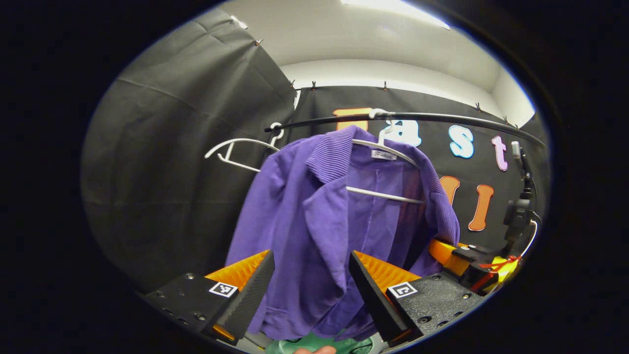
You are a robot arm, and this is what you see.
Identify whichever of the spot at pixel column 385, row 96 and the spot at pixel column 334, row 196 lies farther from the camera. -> the spot at pixel column 385, row 96
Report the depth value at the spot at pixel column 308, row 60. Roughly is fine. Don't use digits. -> one hundred fifty-three centimetres
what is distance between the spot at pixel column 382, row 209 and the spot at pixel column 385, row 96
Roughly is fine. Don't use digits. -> eighty-nine centimetres
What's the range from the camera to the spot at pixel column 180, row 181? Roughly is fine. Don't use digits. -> thirty-nine centimetres
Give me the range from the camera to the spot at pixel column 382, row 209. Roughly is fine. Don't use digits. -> twenty-six centimetres
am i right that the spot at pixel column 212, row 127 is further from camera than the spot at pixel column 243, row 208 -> yes
